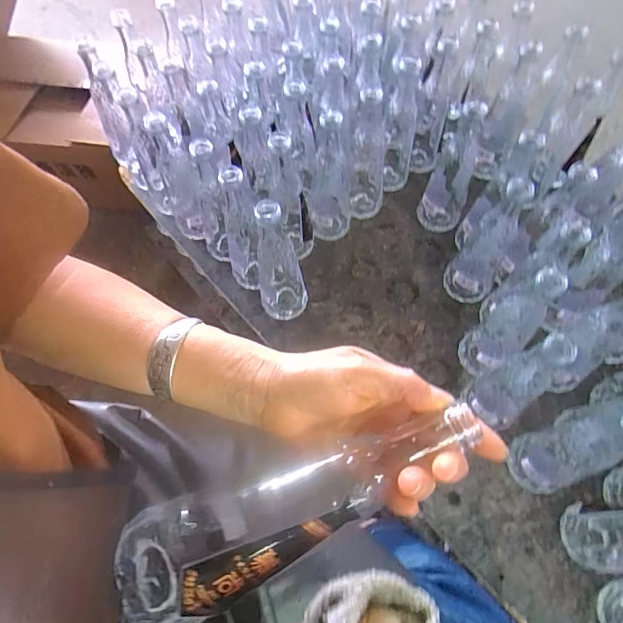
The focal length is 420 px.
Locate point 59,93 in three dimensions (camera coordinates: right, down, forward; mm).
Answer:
(-652, -564, 1095)

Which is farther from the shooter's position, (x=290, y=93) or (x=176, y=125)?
(x=176, y=125)

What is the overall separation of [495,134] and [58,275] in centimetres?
70.8

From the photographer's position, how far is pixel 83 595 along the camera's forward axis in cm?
17.1

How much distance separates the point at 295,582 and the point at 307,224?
1.524ft

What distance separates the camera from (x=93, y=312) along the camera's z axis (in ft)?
0.925

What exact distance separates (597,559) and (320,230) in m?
0.568

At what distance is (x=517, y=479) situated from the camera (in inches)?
20.35

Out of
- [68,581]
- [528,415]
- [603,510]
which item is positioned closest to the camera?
[68,581]

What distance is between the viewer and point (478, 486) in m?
0.520

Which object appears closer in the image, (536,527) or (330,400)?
(330,400)

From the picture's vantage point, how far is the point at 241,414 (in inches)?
10.62

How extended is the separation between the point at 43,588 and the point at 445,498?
0.462 m

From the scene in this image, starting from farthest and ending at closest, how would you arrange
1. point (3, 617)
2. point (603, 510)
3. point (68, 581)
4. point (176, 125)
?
point (176, 125) > point (603, 510) > point (68, 581) > point (3, 617)

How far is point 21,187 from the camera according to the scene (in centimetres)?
23.8

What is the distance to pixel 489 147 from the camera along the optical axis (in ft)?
2.411

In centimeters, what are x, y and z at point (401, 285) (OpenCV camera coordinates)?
(14.0, -4.0, 66.3)

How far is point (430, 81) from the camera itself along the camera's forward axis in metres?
0.650

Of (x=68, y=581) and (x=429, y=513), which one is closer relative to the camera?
(x=68, y=581)

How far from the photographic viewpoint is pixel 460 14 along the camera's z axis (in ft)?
2.215

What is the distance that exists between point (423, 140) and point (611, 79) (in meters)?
0.288

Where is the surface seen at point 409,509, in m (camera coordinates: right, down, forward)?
(0.052, 0.106, 0.226)

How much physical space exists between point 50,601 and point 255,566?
95 mm
